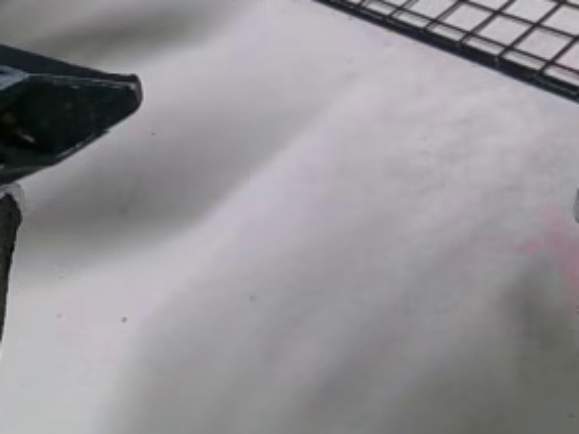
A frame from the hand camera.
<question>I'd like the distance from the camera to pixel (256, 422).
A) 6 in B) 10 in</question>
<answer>A)</answer>
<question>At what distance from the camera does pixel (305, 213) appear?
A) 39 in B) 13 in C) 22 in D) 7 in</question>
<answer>D)</answer>
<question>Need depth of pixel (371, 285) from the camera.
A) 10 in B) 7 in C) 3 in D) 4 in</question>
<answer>B)</answer>
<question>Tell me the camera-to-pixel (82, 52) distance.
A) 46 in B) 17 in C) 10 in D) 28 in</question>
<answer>C)</answer>
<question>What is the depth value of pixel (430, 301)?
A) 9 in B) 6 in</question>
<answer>B)</answer>
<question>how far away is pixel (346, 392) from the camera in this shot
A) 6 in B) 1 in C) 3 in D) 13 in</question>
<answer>A)</answer>
